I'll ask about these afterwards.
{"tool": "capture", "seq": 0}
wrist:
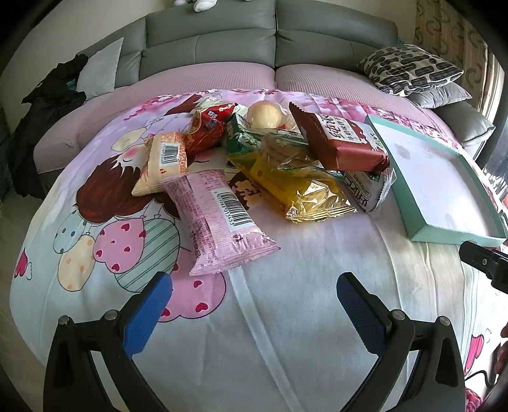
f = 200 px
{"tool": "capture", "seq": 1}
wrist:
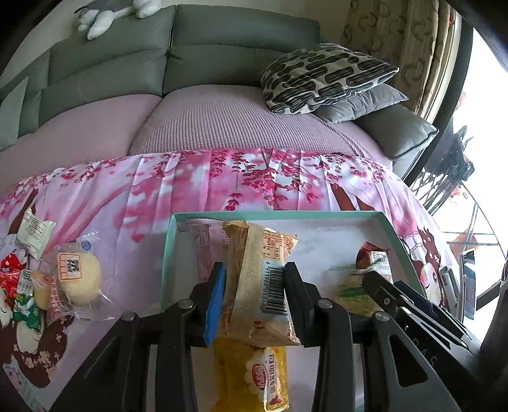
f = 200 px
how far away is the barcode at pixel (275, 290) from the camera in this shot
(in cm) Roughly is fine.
Approx. 11 cm.

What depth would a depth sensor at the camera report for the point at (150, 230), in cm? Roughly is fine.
Approx. 21 cm.

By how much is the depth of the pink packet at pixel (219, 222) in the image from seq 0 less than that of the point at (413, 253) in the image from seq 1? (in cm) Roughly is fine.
11 cm.

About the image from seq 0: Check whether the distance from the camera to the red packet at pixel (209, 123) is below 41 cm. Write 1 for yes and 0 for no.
1

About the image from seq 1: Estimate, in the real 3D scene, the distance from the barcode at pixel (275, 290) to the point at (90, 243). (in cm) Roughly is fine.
Approx. 23 cm.

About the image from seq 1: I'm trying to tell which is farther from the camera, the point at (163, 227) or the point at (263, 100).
The point at (263, 100).

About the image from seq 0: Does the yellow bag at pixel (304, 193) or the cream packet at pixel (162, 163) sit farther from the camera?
The cream packet.

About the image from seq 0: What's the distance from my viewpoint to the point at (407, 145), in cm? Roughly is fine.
Approx. 26 cm.

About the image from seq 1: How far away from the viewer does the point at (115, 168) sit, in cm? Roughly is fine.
Approx. 26 cm.

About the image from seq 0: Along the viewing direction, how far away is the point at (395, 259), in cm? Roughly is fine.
Approx. 14 cm.

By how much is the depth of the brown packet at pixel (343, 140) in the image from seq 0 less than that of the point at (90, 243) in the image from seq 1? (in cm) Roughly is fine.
7 cm.

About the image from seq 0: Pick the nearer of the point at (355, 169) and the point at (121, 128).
The point at (355, 169).

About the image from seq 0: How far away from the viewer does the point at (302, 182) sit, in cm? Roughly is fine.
Approx. 15 cm.

